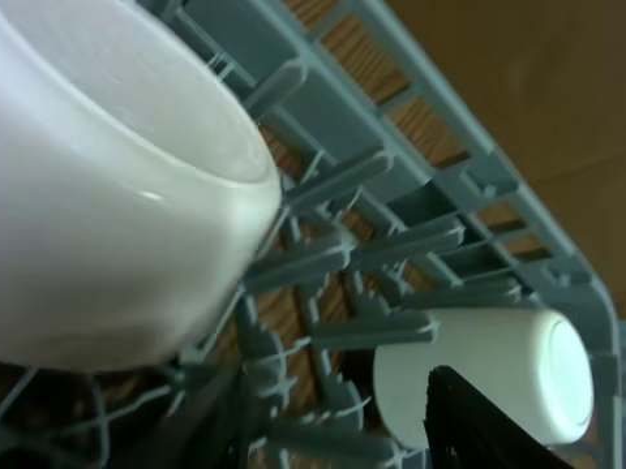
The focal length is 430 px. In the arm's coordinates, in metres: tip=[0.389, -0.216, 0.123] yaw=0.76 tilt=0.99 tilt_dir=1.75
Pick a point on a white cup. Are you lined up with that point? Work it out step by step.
White cup: pixel (497, 371)
Spot straight below the gripper: (164, 384)
Offset right in the picture ≈ 0.118 m
Offset up in the picture ≈ 0.007 m
Picture right, in the arm's axes = (cos(yaw), sin(yaw)) = (cos(0.76), sin(0.76)) = (0.725, 0.689)
Picture up, in the arm's axes = (-sin(yaw), cos(yaw)) = (-0.689, 0.725)
Move = offset right × picture right + offset up × picture up = 0.118 × (0.725, 0.689) + 0.007 × (-0.689, 0.725) = (0.081, 0.086) m
New position = tip + move = (0.389, -0.216) + (0.081, 0.086) = (0.470, -0.130) m
Length of the move = √(0.081² + 0.086²) = 0.118 m
Lined up (within 0.02 m)? 0.118 ≥ 0.02, so no
